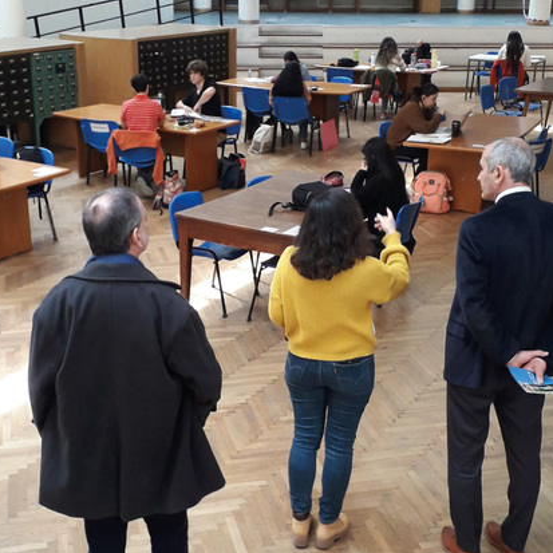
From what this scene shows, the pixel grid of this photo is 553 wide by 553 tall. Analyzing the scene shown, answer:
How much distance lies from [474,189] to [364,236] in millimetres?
5394

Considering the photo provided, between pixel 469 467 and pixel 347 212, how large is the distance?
3.65 ft

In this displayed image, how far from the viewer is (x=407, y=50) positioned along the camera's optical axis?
535 inches

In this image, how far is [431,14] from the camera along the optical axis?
19.1 metres

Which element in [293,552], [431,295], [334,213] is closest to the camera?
[334,213]

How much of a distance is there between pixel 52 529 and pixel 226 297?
2797 mm

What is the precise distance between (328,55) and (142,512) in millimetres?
14045

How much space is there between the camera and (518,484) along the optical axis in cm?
324

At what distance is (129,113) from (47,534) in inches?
210

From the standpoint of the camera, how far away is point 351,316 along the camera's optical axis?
3.05 m

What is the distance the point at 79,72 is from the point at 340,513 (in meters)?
8.46

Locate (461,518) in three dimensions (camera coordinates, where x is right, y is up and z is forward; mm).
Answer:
(729, -956, 3308)

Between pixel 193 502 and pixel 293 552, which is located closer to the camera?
pixel 193 502

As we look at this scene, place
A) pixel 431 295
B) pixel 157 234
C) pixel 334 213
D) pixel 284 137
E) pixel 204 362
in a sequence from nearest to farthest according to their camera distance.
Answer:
pixel 204 362
pixel 334 213
pixel 431 295
pixel 157 234
pixel 284 137

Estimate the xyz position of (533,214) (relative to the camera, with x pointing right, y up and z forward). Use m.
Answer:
(0.89, 0.21, 2.93)

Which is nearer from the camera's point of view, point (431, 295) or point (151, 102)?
point (431, 295)

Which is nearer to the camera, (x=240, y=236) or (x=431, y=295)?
(x=240, y=236)

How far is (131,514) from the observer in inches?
98.1

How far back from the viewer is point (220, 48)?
41.5ft

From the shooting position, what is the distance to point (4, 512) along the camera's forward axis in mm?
3654

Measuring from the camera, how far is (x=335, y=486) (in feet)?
11.0

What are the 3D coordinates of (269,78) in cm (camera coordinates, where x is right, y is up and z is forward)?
(-9, 274, 1167)

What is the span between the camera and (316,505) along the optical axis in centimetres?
372
